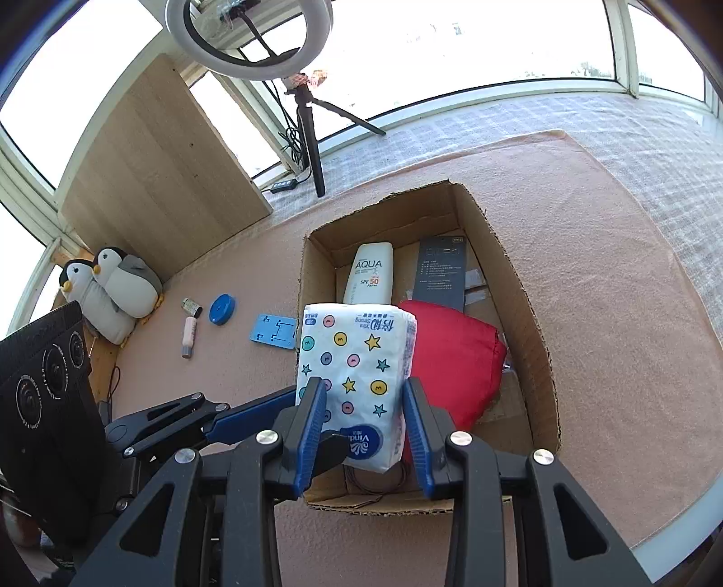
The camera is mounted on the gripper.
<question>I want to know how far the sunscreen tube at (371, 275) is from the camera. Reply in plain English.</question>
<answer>Close to 25.6 cm.</answer>
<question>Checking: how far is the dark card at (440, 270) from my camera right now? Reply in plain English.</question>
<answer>The dark card at (440, 270) sits about 26.0 cm away.</answer>
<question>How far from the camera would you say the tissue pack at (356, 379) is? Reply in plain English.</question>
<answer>11.0 cm or so.</answer>
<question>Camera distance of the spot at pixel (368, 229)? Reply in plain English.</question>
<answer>Roughly 28.2 cm.</answer>
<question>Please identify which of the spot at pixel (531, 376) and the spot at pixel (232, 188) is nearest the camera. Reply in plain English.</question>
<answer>The spot at pixel (531, 376), I think.</answer>
